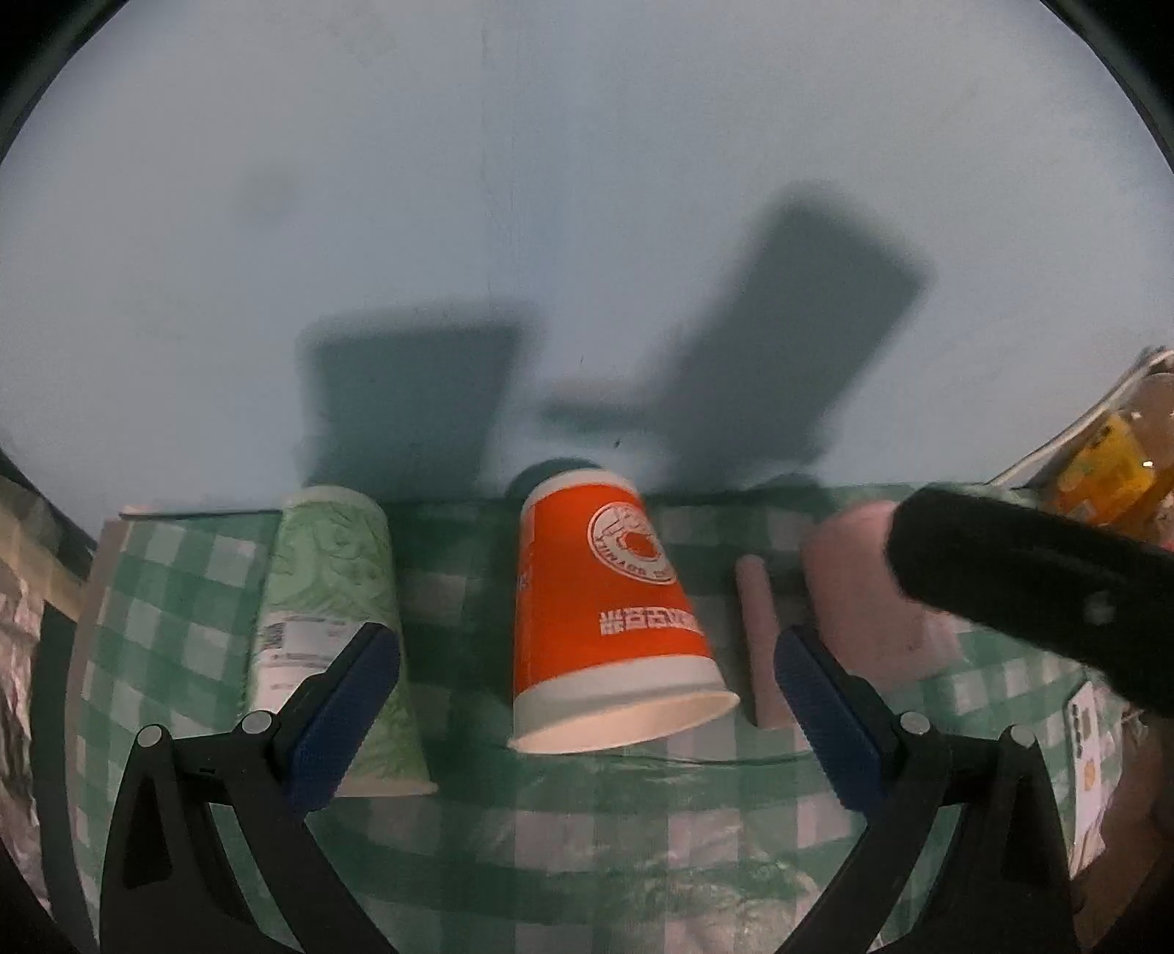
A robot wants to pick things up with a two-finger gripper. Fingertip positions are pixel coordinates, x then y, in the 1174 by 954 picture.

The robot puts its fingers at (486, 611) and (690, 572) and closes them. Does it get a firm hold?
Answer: Yes

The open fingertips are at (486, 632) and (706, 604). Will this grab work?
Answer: Yes

